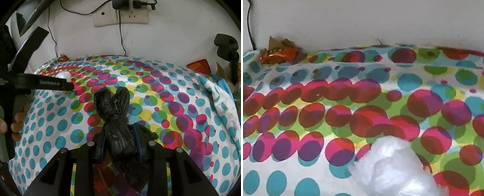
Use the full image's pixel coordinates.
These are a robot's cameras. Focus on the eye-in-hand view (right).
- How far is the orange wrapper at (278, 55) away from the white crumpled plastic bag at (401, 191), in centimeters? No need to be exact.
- 26 cm.
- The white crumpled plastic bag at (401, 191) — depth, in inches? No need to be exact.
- 4 in.
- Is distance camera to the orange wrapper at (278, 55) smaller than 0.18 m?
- No.
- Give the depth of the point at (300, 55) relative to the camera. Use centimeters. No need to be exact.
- 28 cm.
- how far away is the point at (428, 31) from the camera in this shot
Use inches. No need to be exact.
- 8 in.
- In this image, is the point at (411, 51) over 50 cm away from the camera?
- No.
